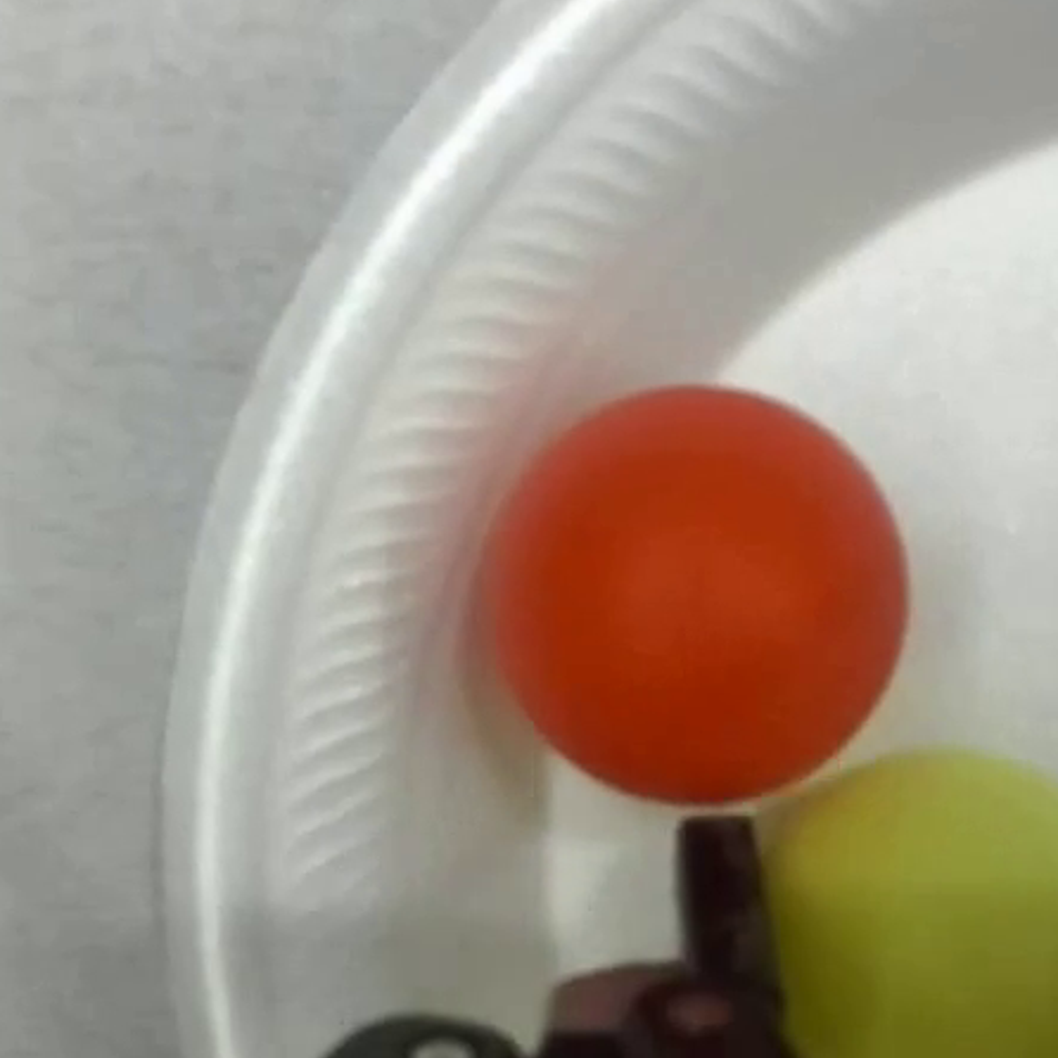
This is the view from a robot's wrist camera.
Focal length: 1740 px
> 0.09 m: is the smooth orange ball at pixel column 703, row 596 wider than that?
A) Yes B) No
B) No
> What's the depth of the smooth orange ball at pixel column 703, row 596 in this frame?
A) 0.077 m B) 0.154 m
B) 0.154 m
> Say how far the white plate at pixel column 300, row 629 is from the yellow ball at pixel column 969, row 990.
A) 0.049 m B) 0.070 m C) 0.144 m D) 0.100 m
B) 0.070 m
